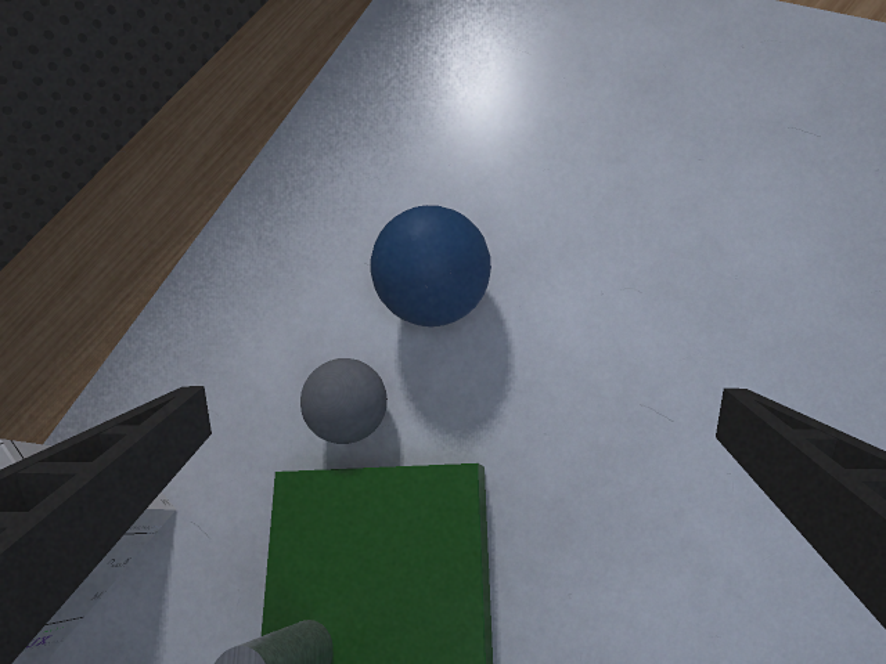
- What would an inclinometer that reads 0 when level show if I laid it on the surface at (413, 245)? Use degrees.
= 7
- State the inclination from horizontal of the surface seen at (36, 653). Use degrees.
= 90
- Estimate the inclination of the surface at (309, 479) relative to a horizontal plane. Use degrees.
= 0
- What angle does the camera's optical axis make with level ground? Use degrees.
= 67
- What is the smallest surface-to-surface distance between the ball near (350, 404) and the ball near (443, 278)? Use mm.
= 27
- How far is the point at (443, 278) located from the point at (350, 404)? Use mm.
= 67
